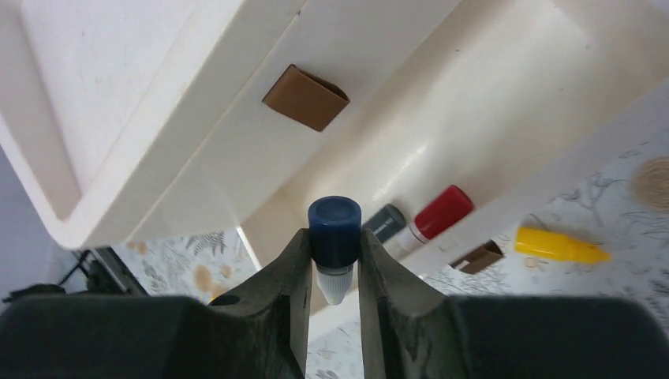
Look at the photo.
Operator: Scanning the image like a line of Arabic text, which would you come to first, the yellow tube or the blue cap at (335,213)? Answer in JSON.
Robot: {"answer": "the yellow tube"}
Operator: If a lamp at the camera lit two equally pale objects, which would get more light, the blue cap at (335,213) or the yellow tube? Answer in JSON.
Robot: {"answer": "the blue cap"}
Operator: If the yellow tube must leave the photo by the nearest side, which way does it travel, left or right? Answer in JSON.
Robot: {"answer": "right"}
Operator: If a radar at the camera scanned the scene, which of the blue cap at (335,213) or the yellow tube would give the shorter echo delay? Answer in JSON.
Robot: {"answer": "the blue cap"}
